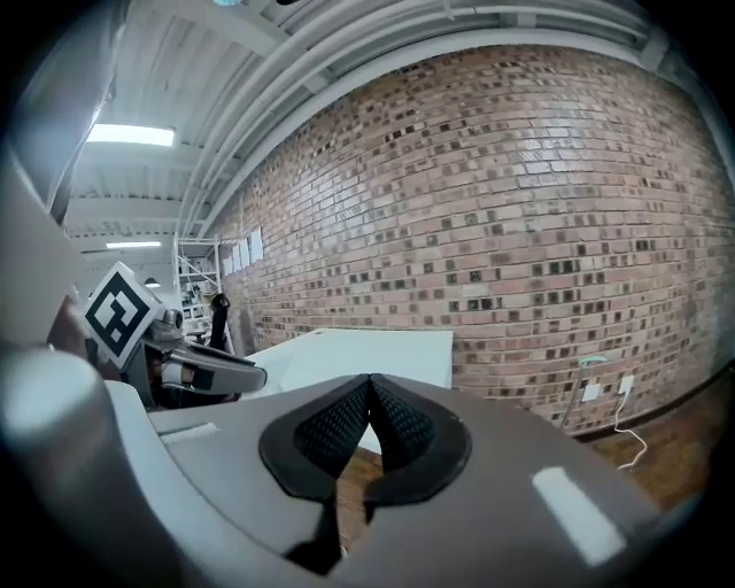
measured depth of the point at (423, 204): 72cm
less depth (the point at (497, 399) vs the point at (257, 244)): the point at (497, 399)
the point at (291, 279) depth: 121cm
the point at (323, 294) depth (from camera): 106cm
